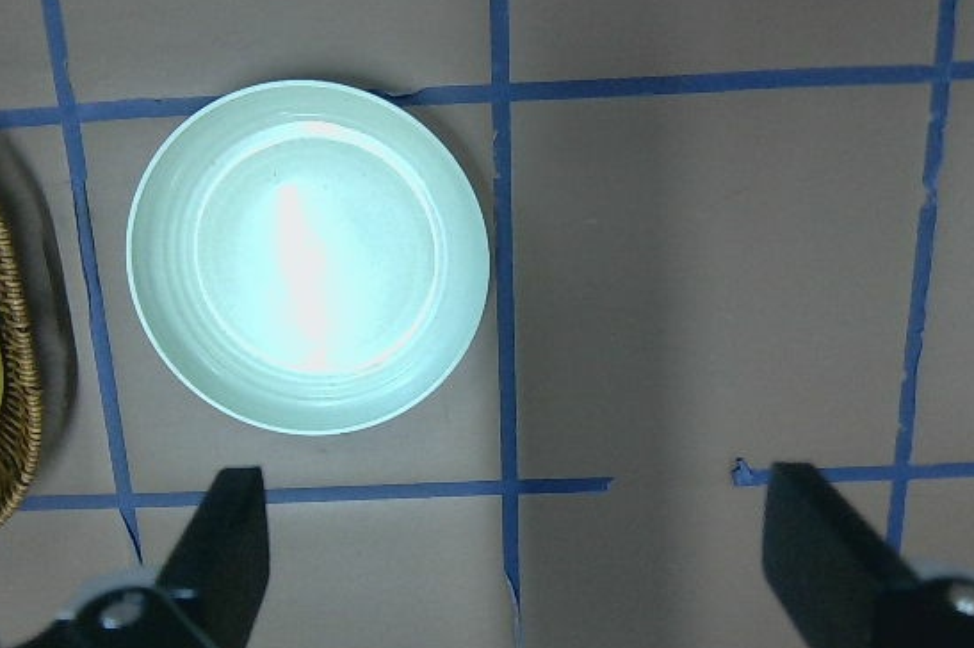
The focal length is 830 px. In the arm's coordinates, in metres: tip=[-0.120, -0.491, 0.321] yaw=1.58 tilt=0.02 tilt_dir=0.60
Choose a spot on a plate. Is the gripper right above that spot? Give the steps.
Plate: at (310, 264)
Spot straight below the gripper: (482, 237)
Gap right in the image ≈ -0.097 m
Gap up in the image ≈ -0.015 m
Image right, in the arm's axes = (cos(yaw), sin(yaw)) = (cos(1.58), sin(1.58)) = (-0.009, 1.000)
Image up, in the arm's axes = (-sin(yaw), cos(yaw)) = (-1.000, -0.009)
Move = gap right · image right + gap up · image up = -0.097 · (-0.009, 1.000) + (-0.015) · (-1.000, -0.009) = (0.016, -0.097) m
Goal = tip + move = (-0.120, -0.491) + (0.016, -0.097) = (-0.104, -0.588) m
Distance to move = √(0.016² + (-0.097)²) = 0.098 m
Lined up (within 0.02 m)? 0.098 ≥ 0.02, so no
